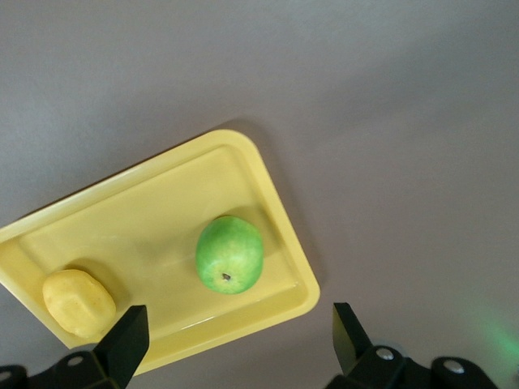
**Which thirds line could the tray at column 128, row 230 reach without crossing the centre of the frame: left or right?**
left

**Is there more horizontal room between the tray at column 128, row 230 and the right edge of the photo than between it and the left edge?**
yes

